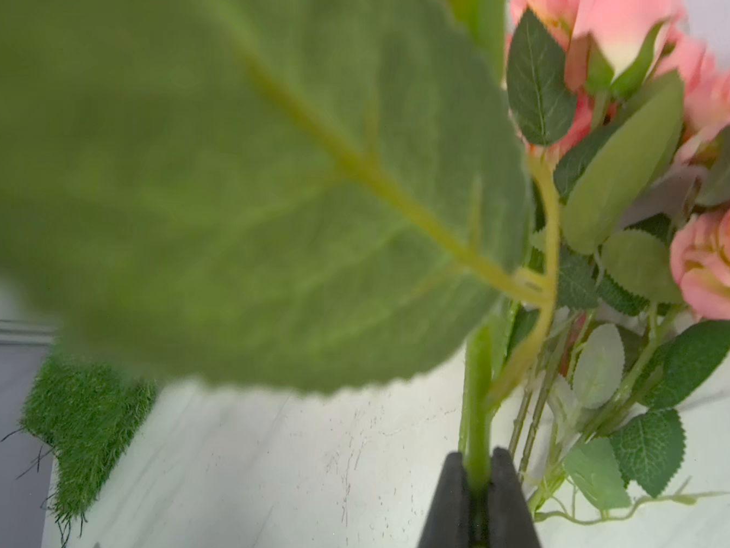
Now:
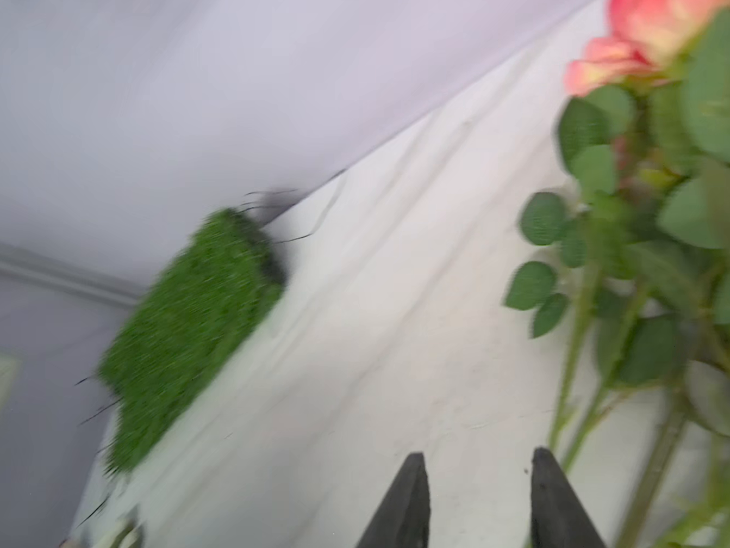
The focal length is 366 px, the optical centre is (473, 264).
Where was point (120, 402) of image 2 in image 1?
[56, 450]
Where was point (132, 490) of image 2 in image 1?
[89, 530]
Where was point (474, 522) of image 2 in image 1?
[395, 516]
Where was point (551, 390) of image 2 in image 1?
[449, 392]
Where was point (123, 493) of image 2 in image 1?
[81, 535]
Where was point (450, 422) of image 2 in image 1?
[369, 430]
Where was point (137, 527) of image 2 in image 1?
out of view
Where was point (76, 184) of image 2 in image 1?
out of view
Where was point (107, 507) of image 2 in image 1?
out of view
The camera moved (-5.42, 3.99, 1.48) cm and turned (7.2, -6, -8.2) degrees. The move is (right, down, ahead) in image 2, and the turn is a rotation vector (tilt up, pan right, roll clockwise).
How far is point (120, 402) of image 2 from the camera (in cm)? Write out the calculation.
Match in image 1: (56, 450)
Lens distortion: small, but non-square pixels can throw off triangulation
Estimated depth ≈ 51.4 cm
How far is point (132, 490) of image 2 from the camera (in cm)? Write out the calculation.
Match in image 1: (89, 530)
Lens distortion: small, but non-square pixels can throw off triangulation
Estimated depth ≈ 47.2 cm
